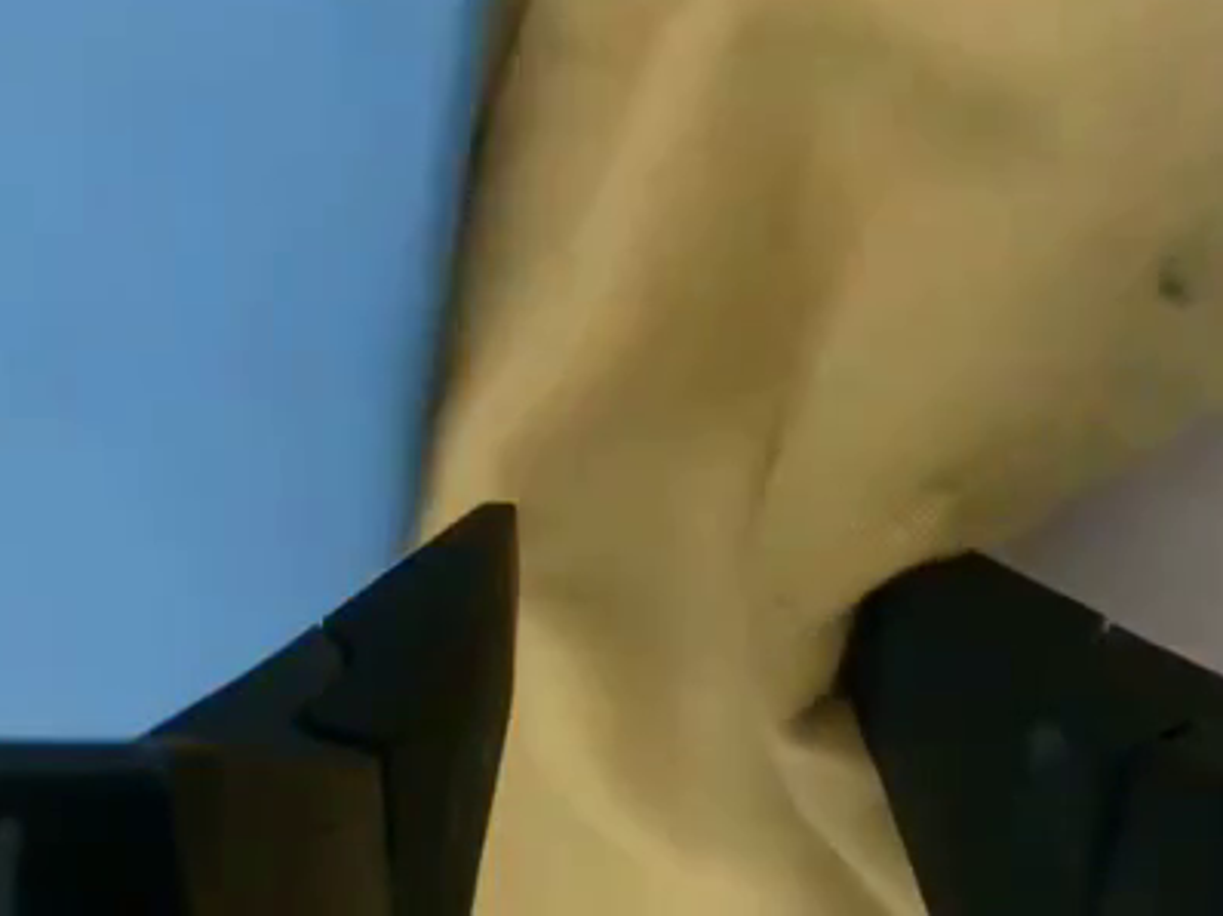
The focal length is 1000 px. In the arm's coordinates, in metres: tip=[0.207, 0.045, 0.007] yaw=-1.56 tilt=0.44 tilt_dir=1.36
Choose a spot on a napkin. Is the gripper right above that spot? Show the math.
Napkin: pixel (662, 517)
Going straight down, the gripper lands at: (718, 478)
Offset right in the picture ~ -0.006 m
Offset up in the picture ~ -0.006 m
Picture right, in the arm's axes = (cos(yaw), sin(yaw)) = (cos(-1.56), sin(-1.56)) = (0.011, -1.000)
Picture up, in the arm's axes = (-sin(yaw), cos(yaw)) = (1.000, 0.011)
Move = offset right * picture right + offset up * picture up = -0.006 * (0.011, -1.000) + (-0.006) * (1.000, 0.011) = (-0.006, 0.006) m
Target = tip + move = (0.207, 0.045) + (-0.006, 0.006) = (0.201, 0.051) m
Length of the move = sqrt((-0.006)**2 + 0.006**2) = 0.008 m
Lined up (within 0.02 m)? 0.008 < 0.02, so yes
